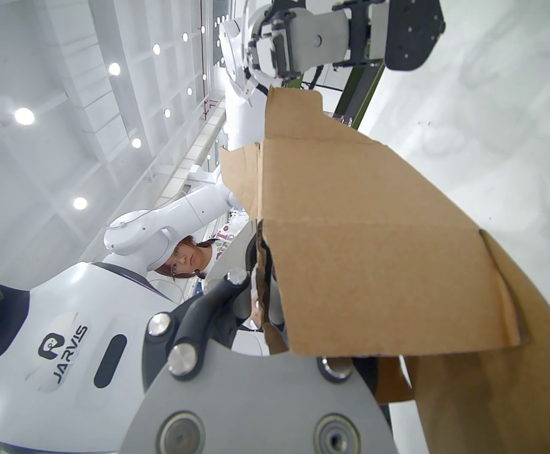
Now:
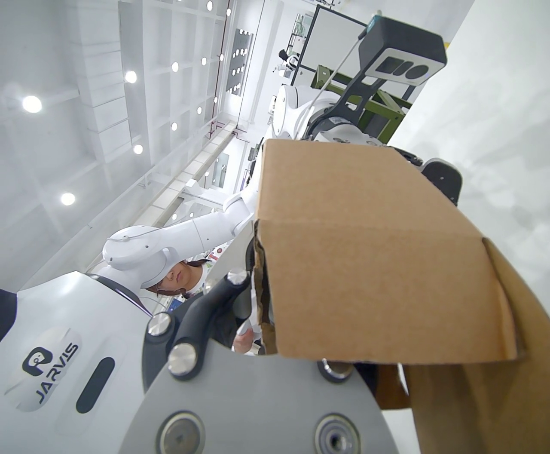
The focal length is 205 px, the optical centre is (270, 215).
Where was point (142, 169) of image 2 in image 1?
[144, 162]
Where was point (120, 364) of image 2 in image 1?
[131, 340]
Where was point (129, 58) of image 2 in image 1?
[109, 49]
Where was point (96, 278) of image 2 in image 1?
[102, 266]
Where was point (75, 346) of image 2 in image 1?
[85, 328]
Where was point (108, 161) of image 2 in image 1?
[110, 159]
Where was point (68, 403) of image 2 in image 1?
[85, 380]
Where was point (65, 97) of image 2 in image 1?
[55, 102]
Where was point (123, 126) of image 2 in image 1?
[117, 122]
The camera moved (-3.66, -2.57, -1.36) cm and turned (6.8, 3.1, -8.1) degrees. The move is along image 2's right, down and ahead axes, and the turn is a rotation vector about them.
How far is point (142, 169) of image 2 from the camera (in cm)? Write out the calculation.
Same point in image 1: (144, 162)
Lens distortion: small
Without the rotation = (144, 162) rotated by (-6.8, -3.1, 8.1) degrees = (139, 168)
Shift in x = 139 − 142 = -3 px, too small to triangulate
Depth ≈ 489.6 cm
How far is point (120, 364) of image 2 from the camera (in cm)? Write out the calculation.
Same point in image 1: (131, 340)
Lens distortion: too large to triangulate
Depth ≈ 27.7 cm
